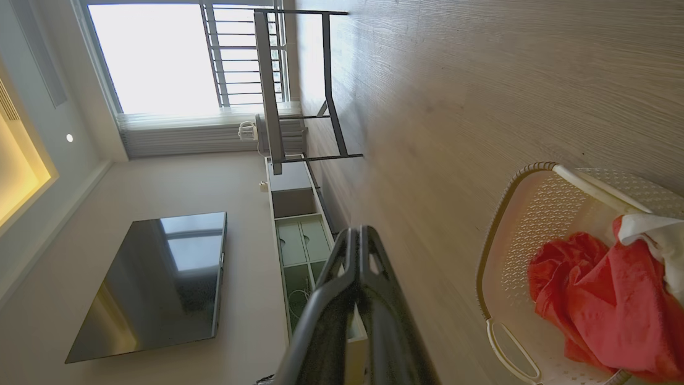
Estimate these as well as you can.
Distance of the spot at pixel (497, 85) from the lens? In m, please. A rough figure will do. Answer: 0.69 m.
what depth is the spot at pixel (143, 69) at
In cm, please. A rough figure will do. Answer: 355 cm.
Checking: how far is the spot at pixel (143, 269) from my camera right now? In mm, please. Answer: 2120 mm.
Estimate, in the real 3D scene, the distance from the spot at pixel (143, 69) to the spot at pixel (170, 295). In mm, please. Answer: 2883 mm.
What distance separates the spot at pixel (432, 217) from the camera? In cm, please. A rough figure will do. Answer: 106 cm.
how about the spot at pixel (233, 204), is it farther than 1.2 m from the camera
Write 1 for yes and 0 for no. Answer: 1
